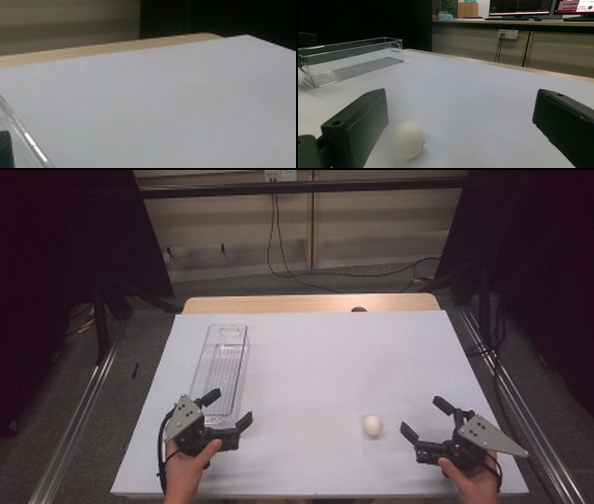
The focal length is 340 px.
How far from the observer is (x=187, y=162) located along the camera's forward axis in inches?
10.89

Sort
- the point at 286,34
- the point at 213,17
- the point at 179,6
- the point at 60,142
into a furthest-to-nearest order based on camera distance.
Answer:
the point at 179,6 → the point at 213,17 → the point at 286,34 → the point at 60,142

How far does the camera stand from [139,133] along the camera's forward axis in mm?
311

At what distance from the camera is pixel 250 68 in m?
0.516

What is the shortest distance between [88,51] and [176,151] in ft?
1.096

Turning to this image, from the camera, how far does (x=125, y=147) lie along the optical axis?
0.941 feet

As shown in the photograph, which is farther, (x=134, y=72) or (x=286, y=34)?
(x=286, y=34)

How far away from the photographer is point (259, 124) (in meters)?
0.356

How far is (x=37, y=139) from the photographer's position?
0.928 feet

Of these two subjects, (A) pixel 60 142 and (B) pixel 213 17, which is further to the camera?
(B) pixel 213 17

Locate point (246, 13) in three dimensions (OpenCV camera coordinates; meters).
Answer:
(0.346, -0.248, 1.230)

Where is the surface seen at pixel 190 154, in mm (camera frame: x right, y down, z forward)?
(37, 62, 288)

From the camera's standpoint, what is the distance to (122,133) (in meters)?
0.307

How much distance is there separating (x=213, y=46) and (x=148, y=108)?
283 mm

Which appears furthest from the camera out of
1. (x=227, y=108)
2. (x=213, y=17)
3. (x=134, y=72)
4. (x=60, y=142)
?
(x=213, y=17)

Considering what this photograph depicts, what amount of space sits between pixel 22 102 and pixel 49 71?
0.088m

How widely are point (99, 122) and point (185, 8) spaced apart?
1240 mm

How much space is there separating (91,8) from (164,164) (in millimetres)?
1566

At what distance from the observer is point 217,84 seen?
1.465ft

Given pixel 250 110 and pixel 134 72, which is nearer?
pixel 250 110

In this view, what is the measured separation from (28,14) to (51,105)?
133.4 centimetres

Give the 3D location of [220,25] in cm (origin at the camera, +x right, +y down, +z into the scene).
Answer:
(28.5, -22.5, 134.7)

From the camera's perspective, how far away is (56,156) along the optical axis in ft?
0.864
